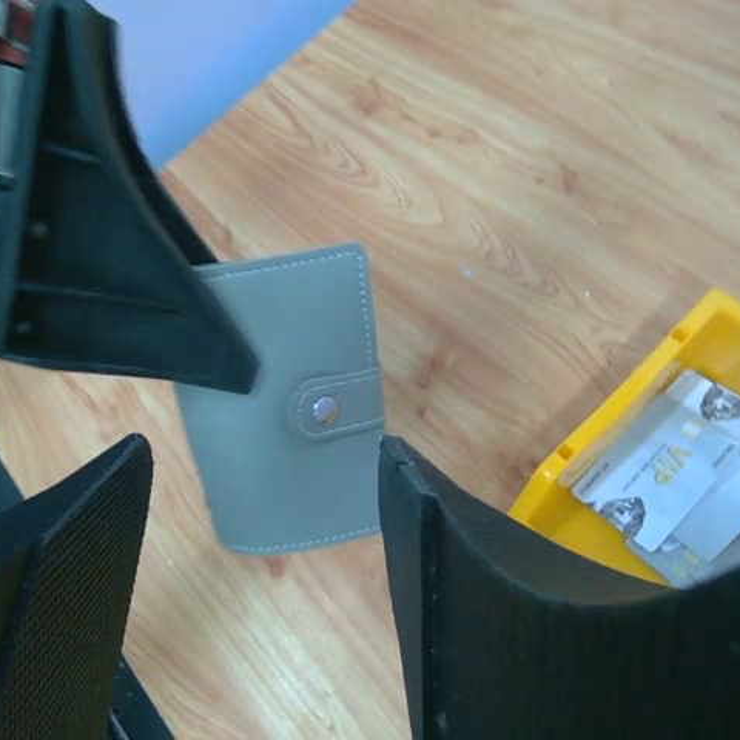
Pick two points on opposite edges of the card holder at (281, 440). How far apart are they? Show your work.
Real span ≈ 10.2 cm
Opposite edges: (263, 259), (299, 549)
Apparent span = √((299 − 263)² + (549 − 259)²) = 292 px
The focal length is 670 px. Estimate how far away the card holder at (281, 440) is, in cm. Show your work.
Distance from the camera = focal length × real span ÷ apparent span = 670 × 10.2 ÷ 292 = 23.4 cm
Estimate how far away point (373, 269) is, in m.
0.504
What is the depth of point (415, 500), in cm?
10.5
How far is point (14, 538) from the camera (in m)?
0.087
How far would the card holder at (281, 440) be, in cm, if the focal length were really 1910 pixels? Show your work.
Distance from the camera = focal length × real span ÷ apparent span = 1910 × 10.2 ÷ 292 = 66.7 cm
